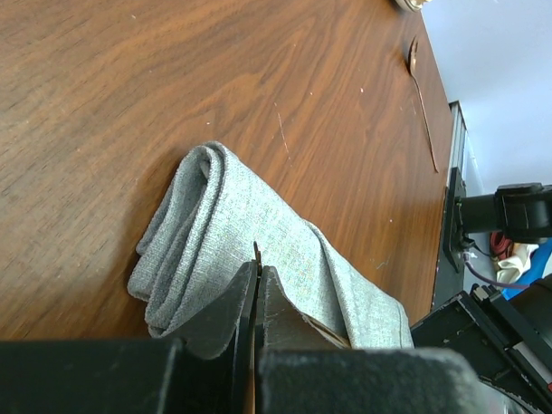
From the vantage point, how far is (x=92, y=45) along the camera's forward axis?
0.146 meters

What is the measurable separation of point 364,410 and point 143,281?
0.124m

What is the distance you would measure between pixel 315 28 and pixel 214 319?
0.282 metres

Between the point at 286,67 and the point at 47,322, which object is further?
the point at 286,67

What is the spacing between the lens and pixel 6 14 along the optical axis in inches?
4.86

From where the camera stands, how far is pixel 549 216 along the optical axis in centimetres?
48.8

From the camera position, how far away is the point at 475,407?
30mm

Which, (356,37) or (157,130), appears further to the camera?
(356,37)

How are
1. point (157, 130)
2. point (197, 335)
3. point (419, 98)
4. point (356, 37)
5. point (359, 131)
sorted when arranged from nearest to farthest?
1. point (197, 335)
2. point (157, 130)
3. point (359, 131)
4. point (356, 37)
5. point (419, 98)

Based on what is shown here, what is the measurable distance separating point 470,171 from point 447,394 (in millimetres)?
853

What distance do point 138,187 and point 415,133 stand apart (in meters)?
0.438

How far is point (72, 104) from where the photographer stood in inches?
5.38

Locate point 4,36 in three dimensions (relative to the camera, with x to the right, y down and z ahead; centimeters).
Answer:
(-9.3, -5.8, 12.2)

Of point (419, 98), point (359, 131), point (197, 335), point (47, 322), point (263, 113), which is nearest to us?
point (197, 335)

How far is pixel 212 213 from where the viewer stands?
0.142m

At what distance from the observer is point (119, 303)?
5.55 inches

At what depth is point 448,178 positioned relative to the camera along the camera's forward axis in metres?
0.624

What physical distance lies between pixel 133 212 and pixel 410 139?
414 millimetres

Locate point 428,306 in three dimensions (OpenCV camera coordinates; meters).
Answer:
(0.198, 0.129, 0.452)

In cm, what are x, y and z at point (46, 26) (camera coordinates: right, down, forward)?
(-8.6, -6.7, 13.3)

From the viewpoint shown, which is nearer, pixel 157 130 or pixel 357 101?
pixel 157 130

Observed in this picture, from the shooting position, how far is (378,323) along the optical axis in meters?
0.267
